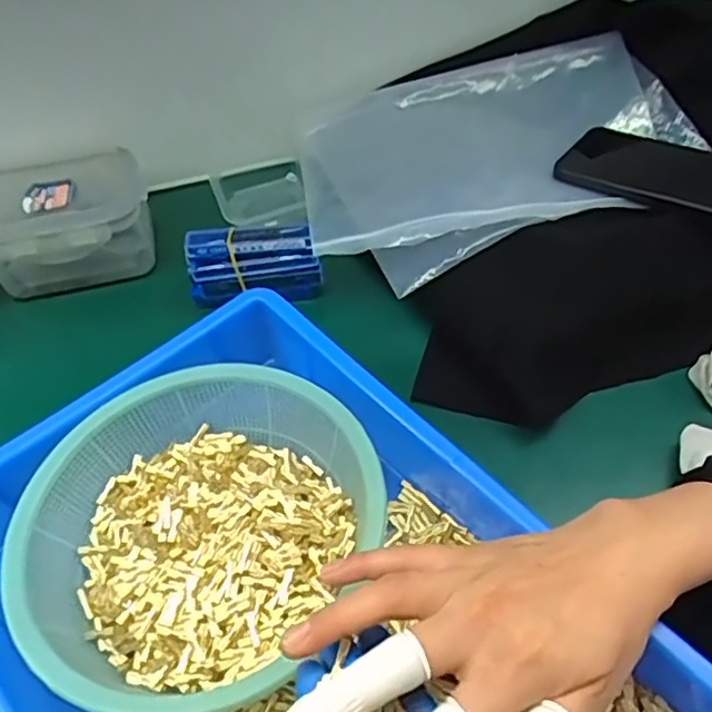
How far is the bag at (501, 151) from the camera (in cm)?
54.3
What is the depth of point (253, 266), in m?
0.49
